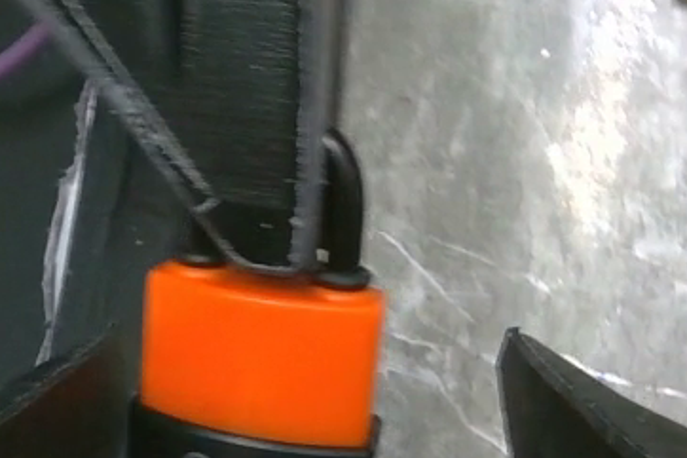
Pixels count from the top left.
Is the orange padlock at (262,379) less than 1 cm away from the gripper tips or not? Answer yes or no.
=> no
